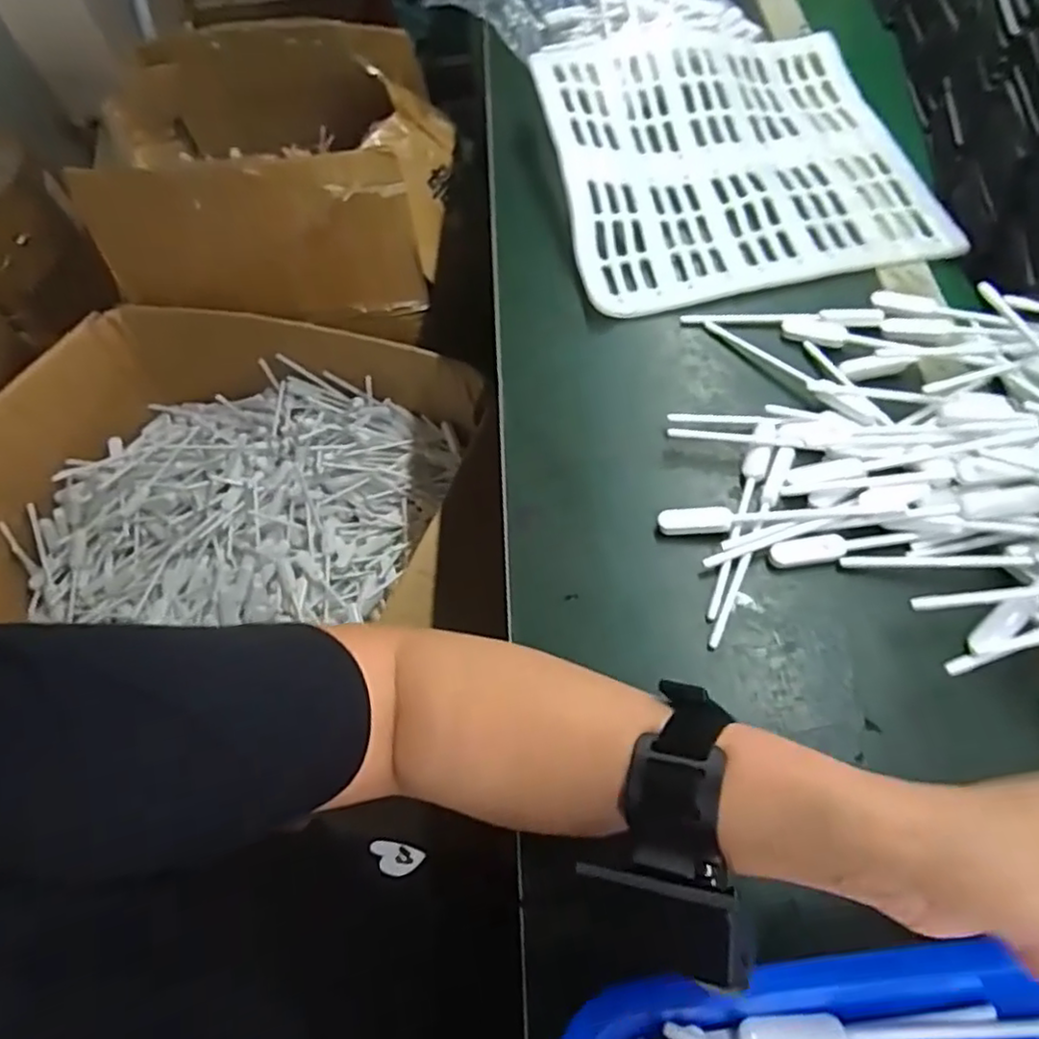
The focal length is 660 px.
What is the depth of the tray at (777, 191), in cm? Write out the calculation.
Edges: (590, 303), (964, 232)
Physical size ≈ 32.7 cm
Size in the image = √((964 − 590)² + (303 − 232)²) = 381 px
Depth = focal length × physical size / size in the image = 660 × 32.7 / 381 = 56.6 cm
